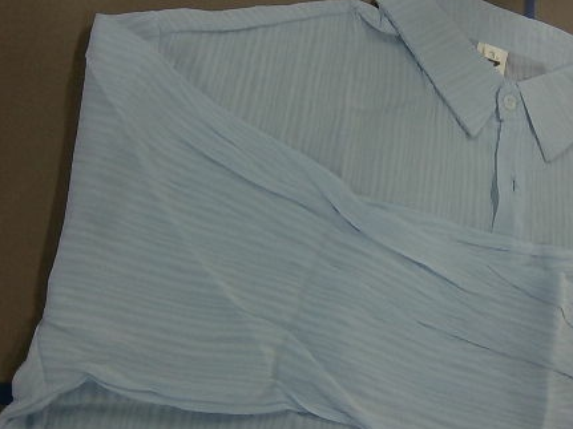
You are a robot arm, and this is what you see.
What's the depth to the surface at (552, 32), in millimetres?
478

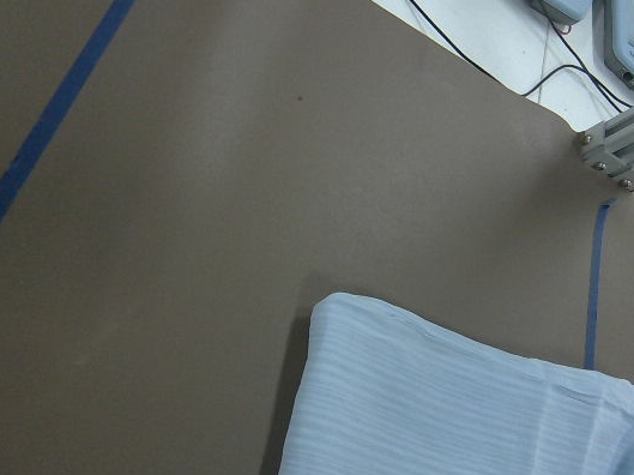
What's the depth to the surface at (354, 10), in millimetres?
422

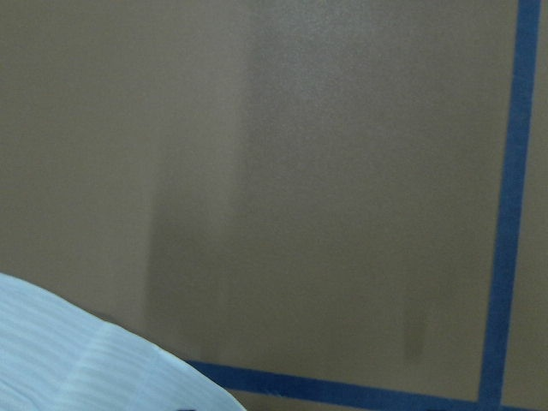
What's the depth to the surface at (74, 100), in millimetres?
187

